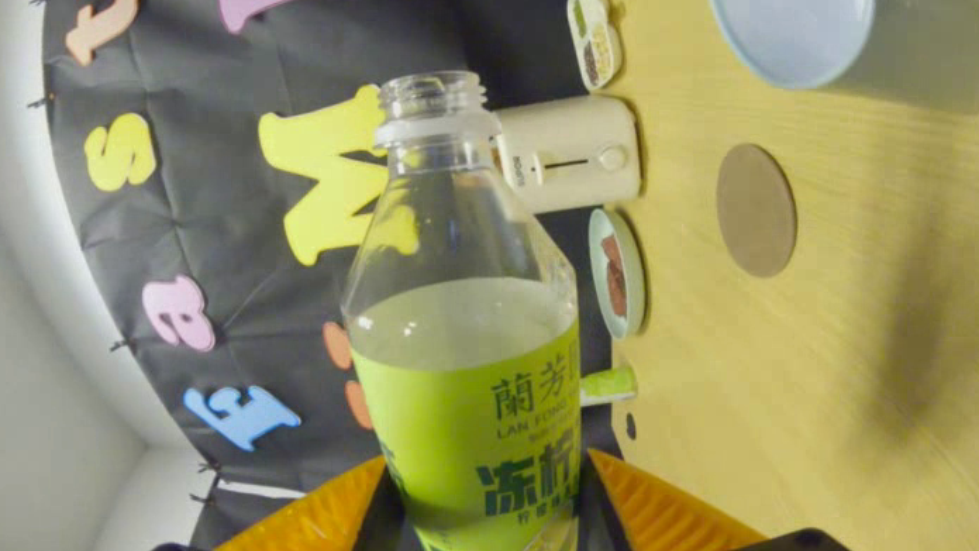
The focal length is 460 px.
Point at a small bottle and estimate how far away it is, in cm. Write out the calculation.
Pixel: (462, 295)
Opposite edges: (352, 345), (576, 338)
Apparent span = √((576 - 352)² + (345 - 338)²) = 224 px
True span ≈ 5.2 cm
Distance = focal length × true span / apparent span = 460 × 5.2 / 224 = 10.7 cm
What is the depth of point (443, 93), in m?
0.102
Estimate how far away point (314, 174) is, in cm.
80.0
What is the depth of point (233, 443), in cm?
112.8
